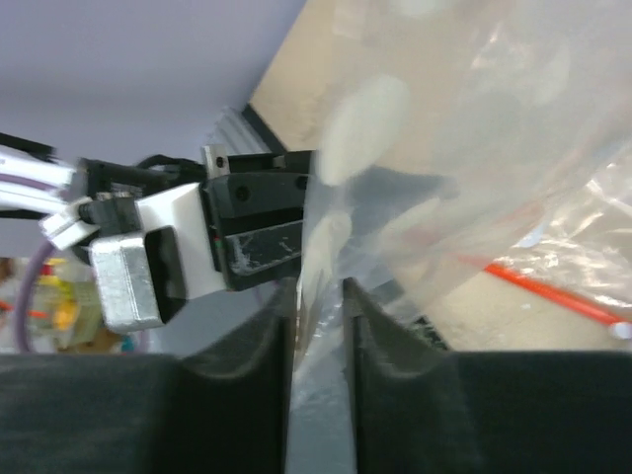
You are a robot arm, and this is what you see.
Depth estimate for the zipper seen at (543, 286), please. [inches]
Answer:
roughly 15.5 in
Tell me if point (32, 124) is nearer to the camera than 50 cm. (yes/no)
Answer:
no
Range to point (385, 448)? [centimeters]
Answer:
roughly 7.0 cm
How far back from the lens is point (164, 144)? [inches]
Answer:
roughly 29.6 in
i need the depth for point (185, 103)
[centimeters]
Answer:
roughly 71.4 cm
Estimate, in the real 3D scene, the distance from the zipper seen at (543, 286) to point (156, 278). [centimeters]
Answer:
roughly 37.7 cm
